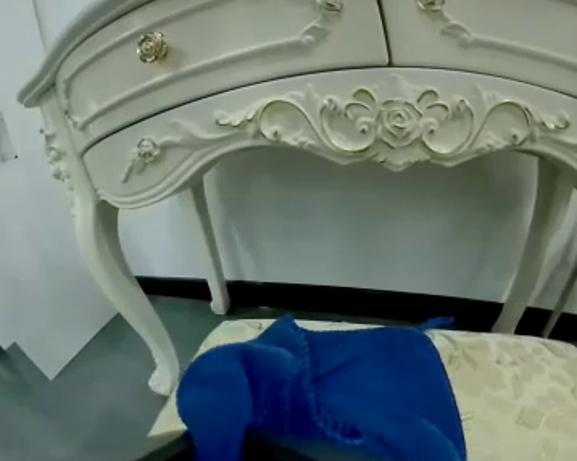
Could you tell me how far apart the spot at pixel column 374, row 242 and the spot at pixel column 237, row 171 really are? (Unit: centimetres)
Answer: 43.1cm
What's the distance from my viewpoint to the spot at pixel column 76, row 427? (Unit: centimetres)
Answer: 35.9cm
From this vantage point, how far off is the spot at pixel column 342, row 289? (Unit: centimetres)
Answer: 77.7cm
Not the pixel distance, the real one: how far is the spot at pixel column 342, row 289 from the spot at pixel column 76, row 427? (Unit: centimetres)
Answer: 94.2cm
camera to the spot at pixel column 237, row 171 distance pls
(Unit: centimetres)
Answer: 70.9cm
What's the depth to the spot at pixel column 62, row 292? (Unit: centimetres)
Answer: 62.3cm
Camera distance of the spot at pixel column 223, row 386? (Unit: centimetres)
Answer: 8.3cm
